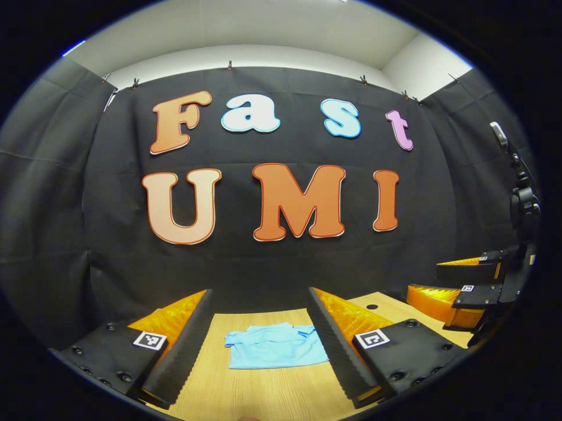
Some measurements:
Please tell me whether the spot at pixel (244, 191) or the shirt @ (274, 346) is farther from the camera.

The spot at pixel (244, 191).

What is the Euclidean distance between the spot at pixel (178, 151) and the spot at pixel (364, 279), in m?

0.986 m or so.

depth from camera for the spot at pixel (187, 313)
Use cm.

9.3 cm or so.

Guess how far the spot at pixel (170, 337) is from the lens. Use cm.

Approximately 6.2 cm.

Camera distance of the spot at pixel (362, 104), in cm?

70.6 cm or so.

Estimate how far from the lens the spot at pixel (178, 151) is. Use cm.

Maybe 62.2 cm.

